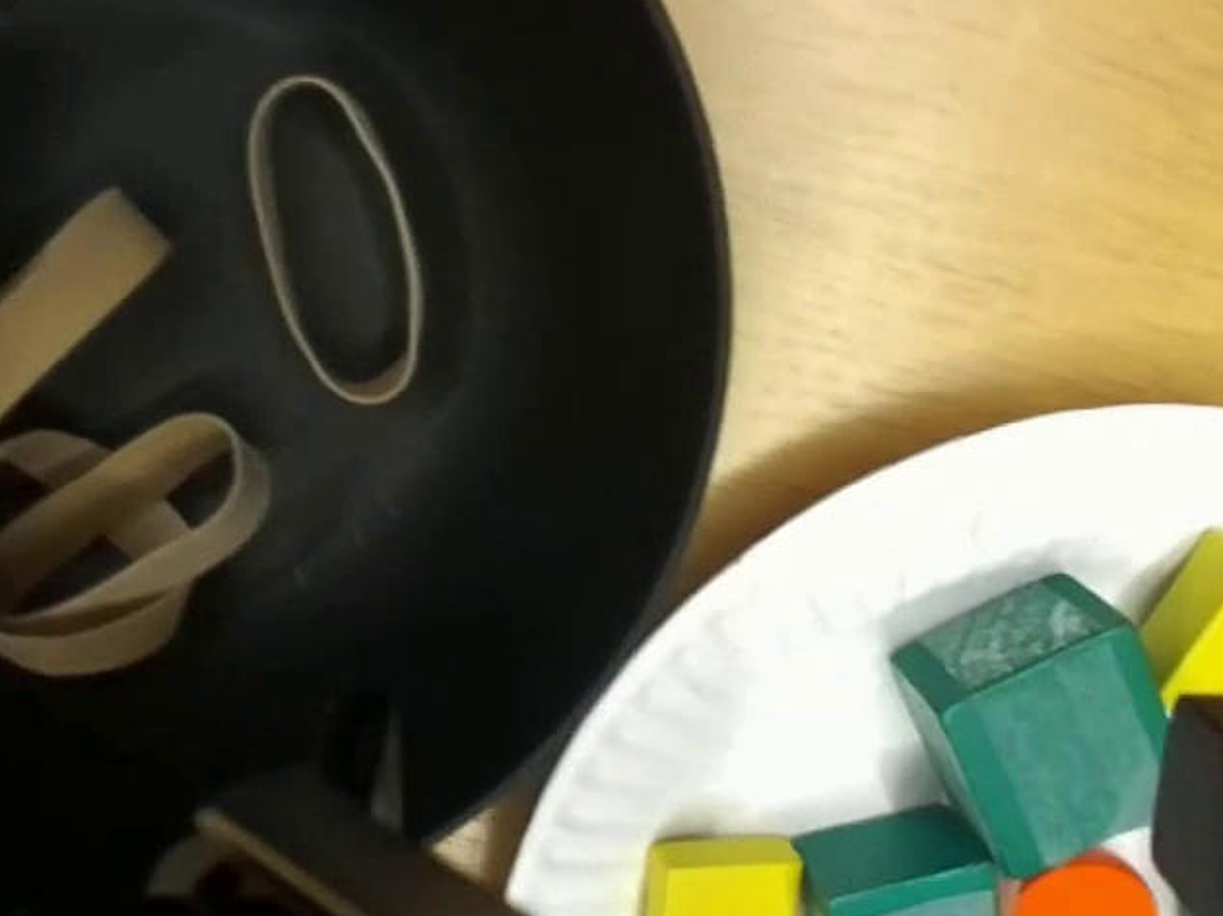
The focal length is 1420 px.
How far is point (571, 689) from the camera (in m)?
0.203
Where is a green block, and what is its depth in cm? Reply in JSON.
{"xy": [1024, 680], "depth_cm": 24.8}
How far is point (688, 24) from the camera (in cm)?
23.9
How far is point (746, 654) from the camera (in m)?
0.261
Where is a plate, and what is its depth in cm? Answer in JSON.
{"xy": [748, 738], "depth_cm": 27.2}
